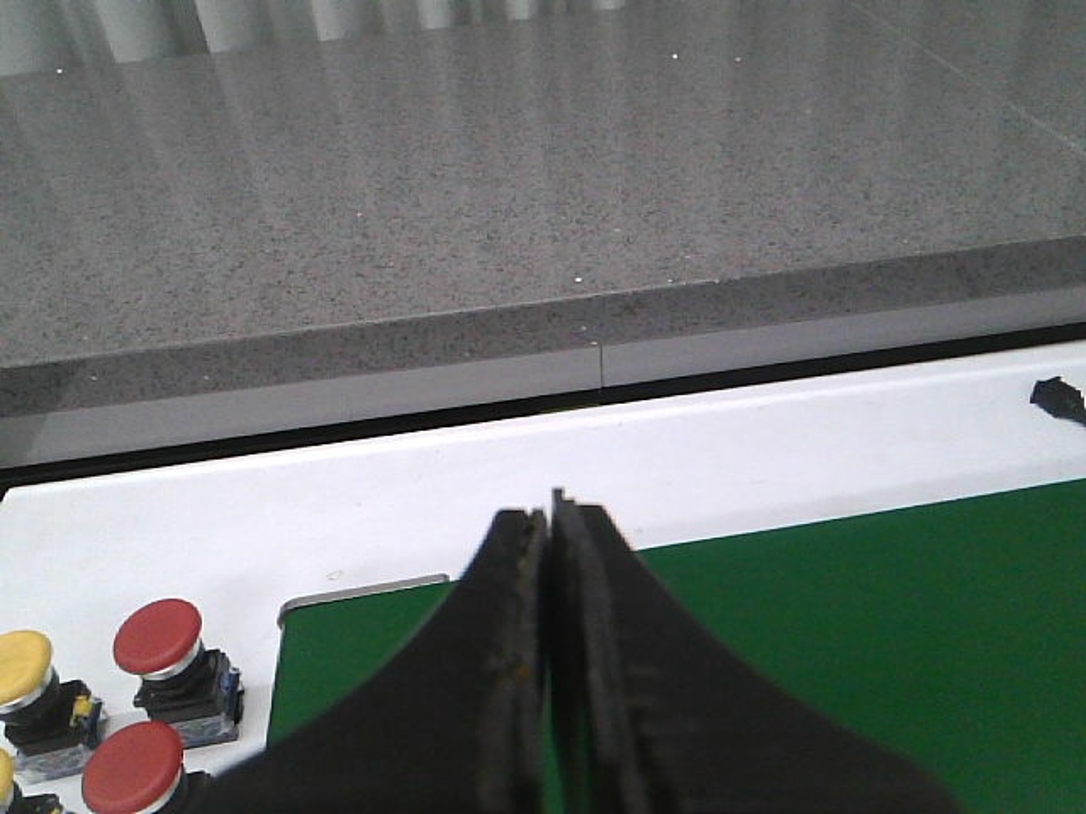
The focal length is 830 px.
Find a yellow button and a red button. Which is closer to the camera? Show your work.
Yellow button: pixel (24, 648), depth ≈ 37.0 cm
Red button: pixel (133, 770), depth ≈ 32.3 cm
Depths: 32.3 < 37.0
Closer: red button
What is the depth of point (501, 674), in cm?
7.5
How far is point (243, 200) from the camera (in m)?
0.67
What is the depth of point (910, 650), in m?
0.34
